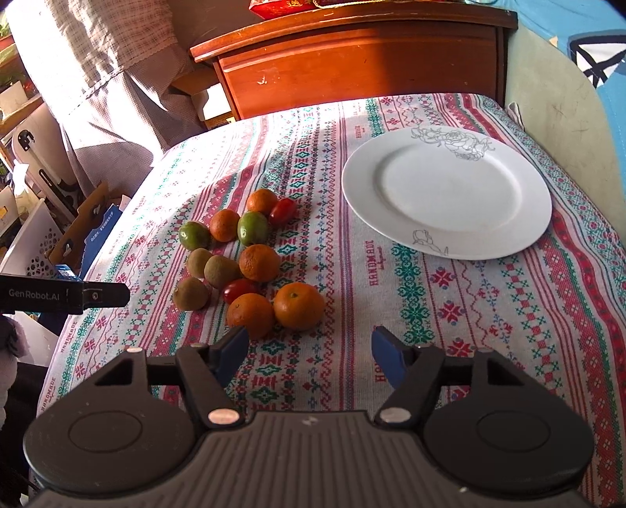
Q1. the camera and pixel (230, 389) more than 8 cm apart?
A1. Yes

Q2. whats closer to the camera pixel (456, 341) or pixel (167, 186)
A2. Pixel (456, 341) is the nearer one.

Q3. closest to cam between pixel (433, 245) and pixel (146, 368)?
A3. Pixel (146, 368) is the nearer one.

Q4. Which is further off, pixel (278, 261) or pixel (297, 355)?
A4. Pixel (278, 261), by depth.

